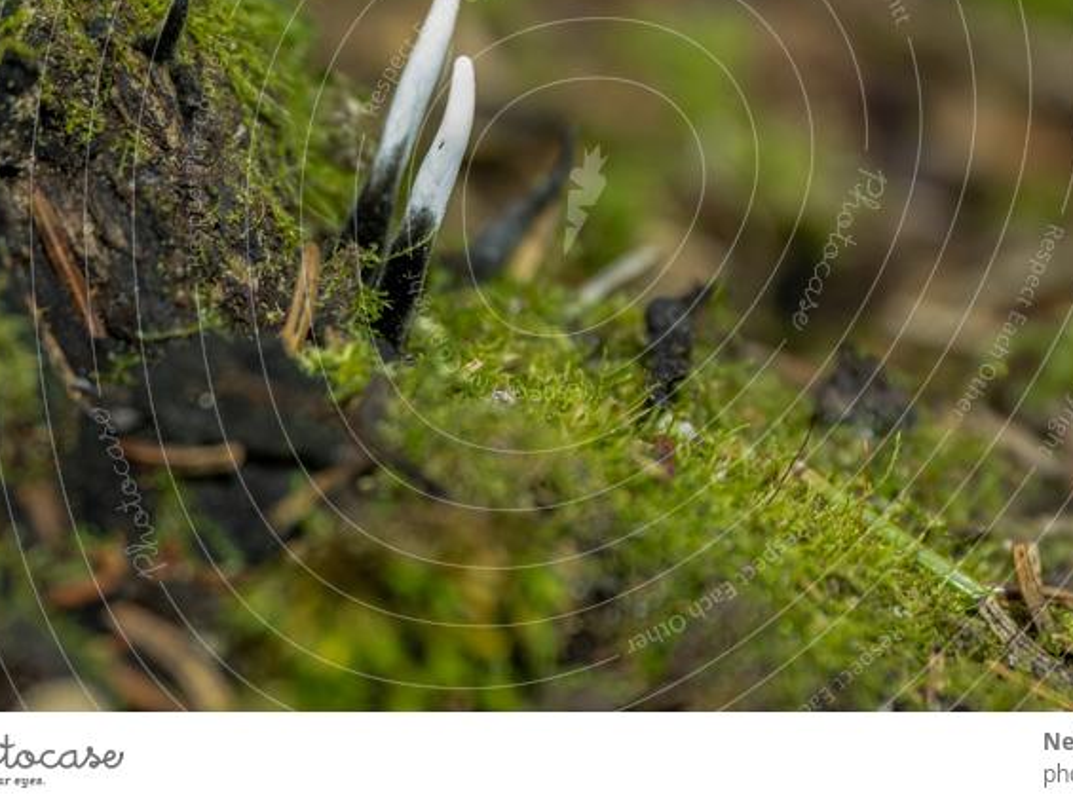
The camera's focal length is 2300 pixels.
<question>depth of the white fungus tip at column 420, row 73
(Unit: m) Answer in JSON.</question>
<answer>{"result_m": 0.206}</answer>
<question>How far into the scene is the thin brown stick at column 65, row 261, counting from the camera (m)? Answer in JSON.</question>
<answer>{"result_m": 0.200}</answer>
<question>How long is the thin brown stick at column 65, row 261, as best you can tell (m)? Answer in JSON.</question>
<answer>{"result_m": 0.014}</answer>
